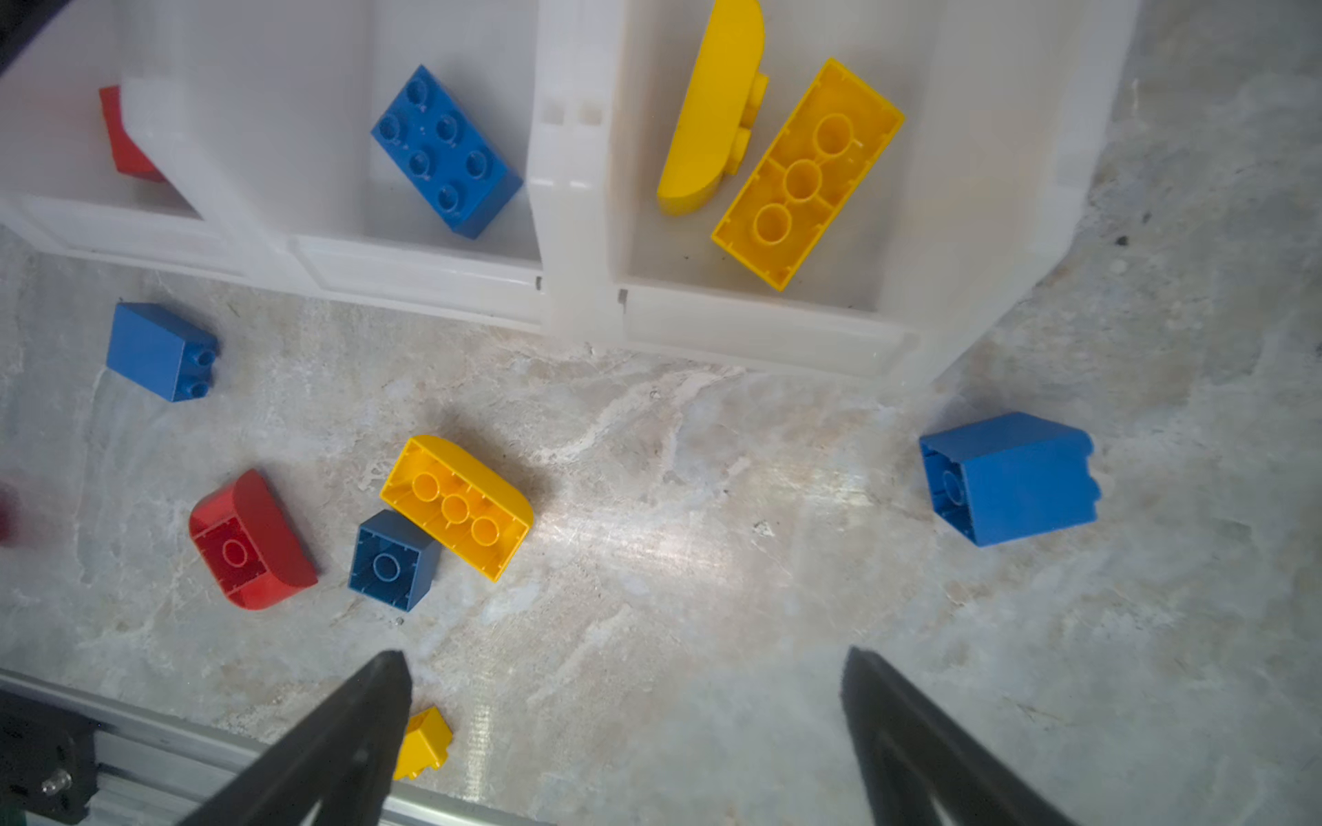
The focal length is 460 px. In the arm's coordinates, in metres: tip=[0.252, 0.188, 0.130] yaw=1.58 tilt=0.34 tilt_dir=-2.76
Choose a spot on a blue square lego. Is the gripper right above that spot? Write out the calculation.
Blue square lego: at (162, 354)
Where the gripper would land: (673, 492)
Gap right in the image: about -0.239 m
Gap up in the image: about 0.055 m
Image right, in the arm's axes = (cos(yaw), sin(yaw)) = (cos(1.58), sin(1.58)) = (-0.009, 1.000)
Image up, in the arm's axes = (-sin(yaw), cos(yaw)) = (-1.000, -0.009)
Move = gap right * image right + gap up * image up = -0.239 * (-0.009, 1.000) + 0.055 * (-1.000, -0.009) = (-0.053, -0.239) m
Goal = tip + move = (0.252, 0.188) + (-0.053, -0.239) = (0.199, -0.051) m
Length of the move = sqrt((-0.053)^2 + (-0.239)^2) = 0.245 m
Lined up (within 0.02 m)? 0.245 >= 0.02, so no
